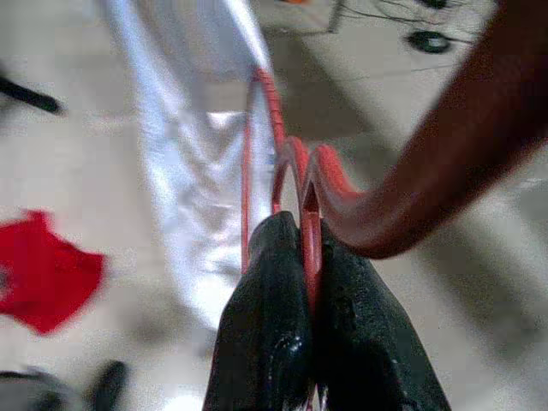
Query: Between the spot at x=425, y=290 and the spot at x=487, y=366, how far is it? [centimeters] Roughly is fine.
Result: 21 cm
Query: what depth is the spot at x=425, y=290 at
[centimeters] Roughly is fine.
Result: 86 cm
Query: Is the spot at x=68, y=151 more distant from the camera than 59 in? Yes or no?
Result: no
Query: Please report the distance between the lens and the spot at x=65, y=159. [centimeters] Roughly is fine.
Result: 94 cm
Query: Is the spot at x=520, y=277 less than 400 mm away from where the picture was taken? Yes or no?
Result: no
